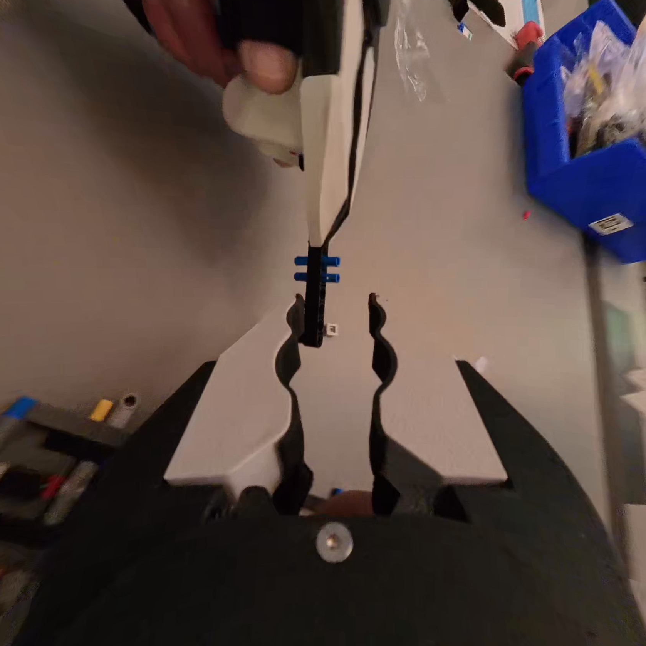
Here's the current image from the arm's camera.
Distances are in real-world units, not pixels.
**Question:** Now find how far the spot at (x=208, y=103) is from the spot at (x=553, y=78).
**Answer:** 40.9 centimetres

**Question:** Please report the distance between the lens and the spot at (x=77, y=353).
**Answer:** 15.4 centimetres

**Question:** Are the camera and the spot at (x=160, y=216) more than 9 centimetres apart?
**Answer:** yes

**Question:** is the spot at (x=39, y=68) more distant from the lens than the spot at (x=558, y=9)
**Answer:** no

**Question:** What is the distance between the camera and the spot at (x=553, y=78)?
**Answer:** 36.1 centimetres

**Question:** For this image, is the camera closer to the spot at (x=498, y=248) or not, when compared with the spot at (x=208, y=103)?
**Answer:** no

